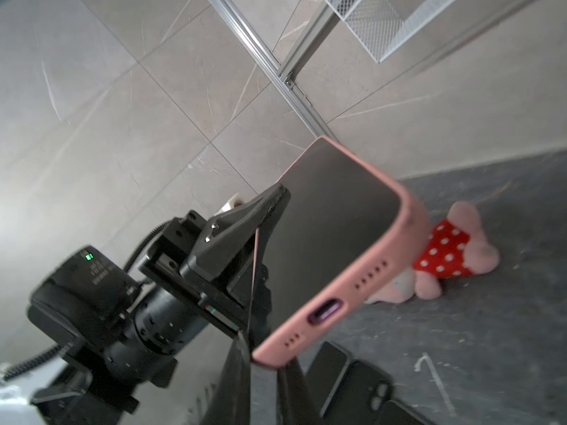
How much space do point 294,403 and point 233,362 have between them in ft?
0.080

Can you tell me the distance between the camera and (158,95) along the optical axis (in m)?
0.587

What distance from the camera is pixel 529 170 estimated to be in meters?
0.425

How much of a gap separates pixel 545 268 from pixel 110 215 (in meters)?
0.755

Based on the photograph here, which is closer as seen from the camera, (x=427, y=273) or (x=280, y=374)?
(x=280, y=374)

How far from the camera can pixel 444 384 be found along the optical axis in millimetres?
296

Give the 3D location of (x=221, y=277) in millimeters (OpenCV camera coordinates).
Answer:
(-46, 44, 169)

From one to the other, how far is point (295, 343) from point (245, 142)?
2.121ft

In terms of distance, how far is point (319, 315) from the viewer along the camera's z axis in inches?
2.98

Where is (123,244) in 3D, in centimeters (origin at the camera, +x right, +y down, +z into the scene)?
(-38.2, 7.1, 53.7)

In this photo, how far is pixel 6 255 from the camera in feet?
1.472

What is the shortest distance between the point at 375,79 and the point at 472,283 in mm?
427

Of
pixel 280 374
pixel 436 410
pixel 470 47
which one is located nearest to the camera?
pixel 280 374

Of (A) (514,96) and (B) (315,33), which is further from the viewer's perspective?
(B) (315,33)

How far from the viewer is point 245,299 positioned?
16.3 cm

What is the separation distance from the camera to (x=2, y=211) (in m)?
0.450

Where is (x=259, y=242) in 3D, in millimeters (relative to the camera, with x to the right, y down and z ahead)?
(-16, 18, 149)

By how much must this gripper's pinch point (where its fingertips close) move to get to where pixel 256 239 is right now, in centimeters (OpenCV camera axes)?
(-1.2, -3.4, 6.2)

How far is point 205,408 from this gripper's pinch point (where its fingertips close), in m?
0.633

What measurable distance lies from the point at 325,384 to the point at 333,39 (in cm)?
64.8

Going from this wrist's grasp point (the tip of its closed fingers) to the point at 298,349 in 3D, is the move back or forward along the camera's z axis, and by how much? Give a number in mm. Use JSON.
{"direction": "back", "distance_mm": 17}

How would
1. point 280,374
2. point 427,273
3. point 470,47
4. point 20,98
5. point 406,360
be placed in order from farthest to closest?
point 20,98 > point 470,47 > point 427,273 > point 406,360 > point 280,374

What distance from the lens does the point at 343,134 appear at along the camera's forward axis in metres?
0.738

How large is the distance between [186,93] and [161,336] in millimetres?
607

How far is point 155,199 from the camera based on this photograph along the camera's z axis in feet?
1.870

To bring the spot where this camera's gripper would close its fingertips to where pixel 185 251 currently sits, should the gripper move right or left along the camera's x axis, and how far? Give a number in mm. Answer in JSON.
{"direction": "left", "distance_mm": 67}

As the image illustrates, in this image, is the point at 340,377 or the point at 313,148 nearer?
the point at 313,148
